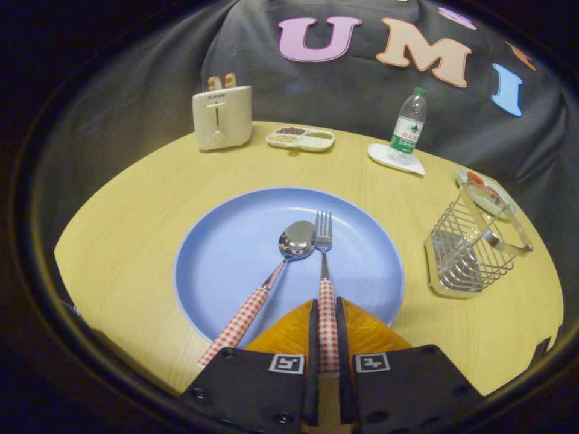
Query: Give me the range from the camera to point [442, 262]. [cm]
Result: About 15.5 centimetres from the camera.
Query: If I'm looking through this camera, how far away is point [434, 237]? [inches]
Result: Point [434, 237] sits about 7.2 inches away.
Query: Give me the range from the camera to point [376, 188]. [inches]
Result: 12.5 inches from the camera.
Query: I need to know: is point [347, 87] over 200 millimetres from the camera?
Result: Yes
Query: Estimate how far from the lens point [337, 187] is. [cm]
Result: It's 31.5 centimetres away.
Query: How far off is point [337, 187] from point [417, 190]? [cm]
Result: My estimate is 16.7 centimetres.
